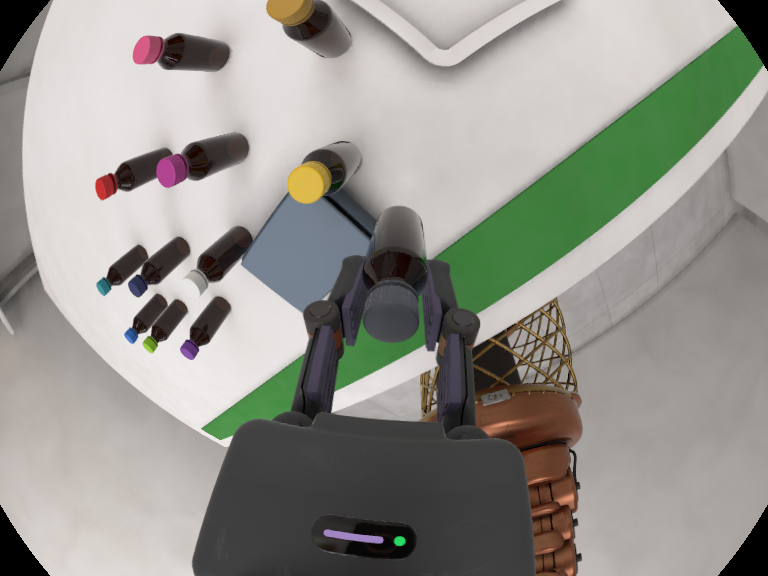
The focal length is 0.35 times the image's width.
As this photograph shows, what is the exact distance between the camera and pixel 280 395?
0.444m

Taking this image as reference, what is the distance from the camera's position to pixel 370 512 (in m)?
0.037

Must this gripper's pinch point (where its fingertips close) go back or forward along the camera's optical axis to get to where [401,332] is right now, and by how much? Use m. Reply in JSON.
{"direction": "back", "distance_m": 0.034}

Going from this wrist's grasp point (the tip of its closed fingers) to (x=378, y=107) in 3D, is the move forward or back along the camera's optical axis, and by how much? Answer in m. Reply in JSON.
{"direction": "forward", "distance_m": 0.043}

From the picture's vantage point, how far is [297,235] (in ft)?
0.695

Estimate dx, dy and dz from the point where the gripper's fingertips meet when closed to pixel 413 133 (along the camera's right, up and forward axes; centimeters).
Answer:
(1.9, 12.7, 5.4)

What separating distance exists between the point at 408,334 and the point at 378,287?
0.87 inches

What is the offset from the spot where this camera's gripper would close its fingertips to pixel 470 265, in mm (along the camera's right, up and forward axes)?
(80, 24, 116)

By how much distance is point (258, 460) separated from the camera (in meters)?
0.044

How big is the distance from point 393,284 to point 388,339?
0.022 meters

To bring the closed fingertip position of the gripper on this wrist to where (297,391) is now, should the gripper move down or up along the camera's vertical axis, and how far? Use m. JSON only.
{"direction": "down", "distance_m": 0.033}

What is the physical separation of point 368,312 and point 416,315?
0.018 meters

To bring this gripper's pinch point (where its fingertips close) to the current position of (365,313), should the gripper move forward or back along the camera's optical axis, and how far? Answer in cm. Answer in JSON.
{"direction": "back", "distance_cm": 3.8}

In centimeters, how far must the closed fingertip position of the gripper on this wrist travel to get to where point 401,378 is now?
27.7

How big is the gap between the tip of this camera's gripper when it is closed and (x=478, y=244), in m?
0.139

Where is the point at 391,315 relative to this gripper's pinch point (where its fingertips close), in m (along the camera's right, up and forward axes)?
(-0.003, -0.008, -0.039)

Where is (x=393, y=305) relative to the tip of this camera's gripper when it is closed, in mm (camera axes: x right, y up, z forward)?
(-2, -4, -42)

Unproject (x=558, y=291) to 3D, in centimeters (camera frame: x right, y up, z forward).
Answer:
(20.5, -0.4, 26.6)

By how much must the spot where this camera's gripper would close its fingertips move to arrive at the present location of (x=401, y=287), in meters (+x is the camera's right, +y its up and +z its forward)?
(0.001, 0.002, -0.034)

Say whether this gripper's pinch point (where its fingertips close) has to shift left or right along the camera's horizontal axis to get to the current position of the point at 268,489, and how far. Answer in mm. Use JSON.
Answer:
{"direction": "left", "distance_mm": 29}
